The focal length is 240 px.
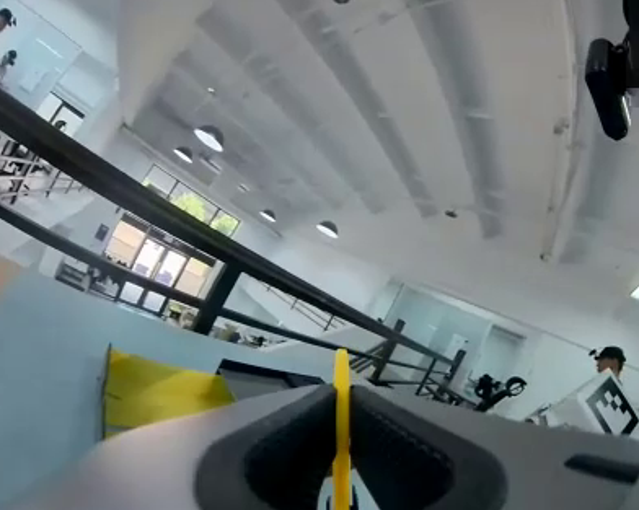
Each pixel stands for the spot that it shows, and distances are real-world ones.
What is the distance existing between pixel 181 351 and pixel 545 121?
3.538 m

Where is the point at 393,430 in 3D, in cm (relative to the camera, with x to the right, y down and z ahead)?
(2.4, 5.8, 6.7)

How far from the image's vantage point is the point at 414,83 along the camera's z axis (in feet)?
8.803

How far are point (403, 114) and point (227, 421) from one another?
4055mm

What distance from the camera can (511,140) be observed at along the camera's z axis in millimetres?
2446

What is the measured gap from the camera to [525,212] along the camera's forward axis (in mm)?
3220

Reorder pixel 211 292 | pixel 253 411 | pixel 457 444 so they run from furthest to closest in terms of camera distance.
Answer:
pixel 211 292, pixel 253 411, pixel 457 444

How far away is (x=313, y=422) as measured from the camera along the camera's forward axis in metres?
0.082

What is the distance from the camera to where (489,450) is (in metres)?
0.045

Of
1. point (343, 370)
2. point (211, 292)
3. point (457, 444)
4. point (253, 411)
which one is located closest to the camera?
point (457, 444)

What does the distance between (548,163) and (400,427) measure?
380.6 centimetres

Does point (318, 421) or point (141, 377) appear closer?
point (318, 421)

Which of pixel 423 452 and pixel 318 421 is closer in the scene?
pixel 423 452

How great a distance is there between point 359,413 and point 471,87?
132.84 inches

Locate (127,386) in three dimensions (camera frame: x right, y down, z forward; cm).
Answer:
(-24.1, 15.8, 24.2)

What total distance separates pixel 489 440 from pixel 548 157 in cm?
371.1

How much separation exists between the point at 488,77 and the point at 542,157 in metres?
1.221

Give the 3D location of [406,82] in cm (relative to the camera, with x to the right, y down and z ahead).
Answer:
(108.0, -225.8, 272.4)

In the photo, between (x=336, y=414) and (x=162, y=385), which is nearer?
(x=336, y=414)

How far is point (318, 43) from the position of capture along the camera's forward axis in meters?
2.753

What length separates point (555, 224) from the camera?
269.5cm

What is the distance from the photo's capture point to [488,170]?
3.105 metres

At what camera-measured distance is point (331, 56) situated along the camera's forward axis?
288.0 centimetres
